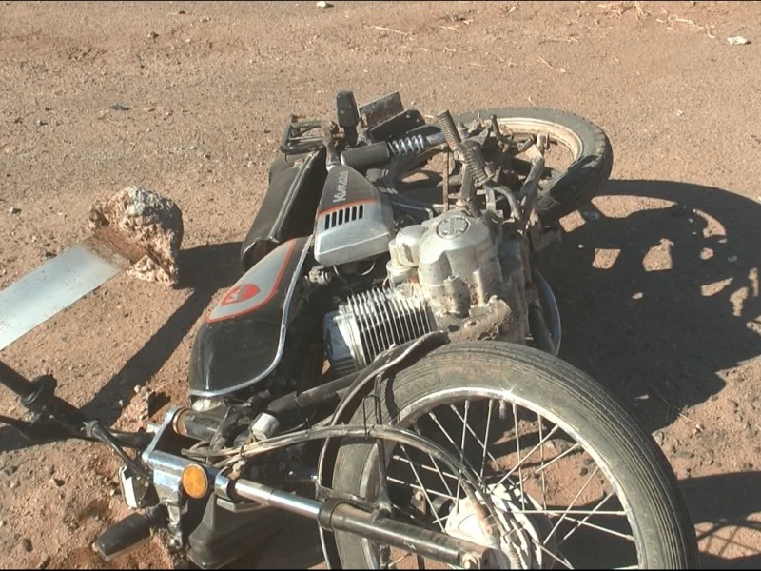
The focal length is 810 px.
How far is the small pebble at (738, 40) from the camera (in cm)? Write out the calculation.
Edge pixels: (726, 40), (750, 40)
True size ≈ 19.9 cm
Size in the image = 750 - 726 = 24 px
Distance from the camera = focal length × true size / size in the image = 810 × 19.9 / 24 = 671.6 cm
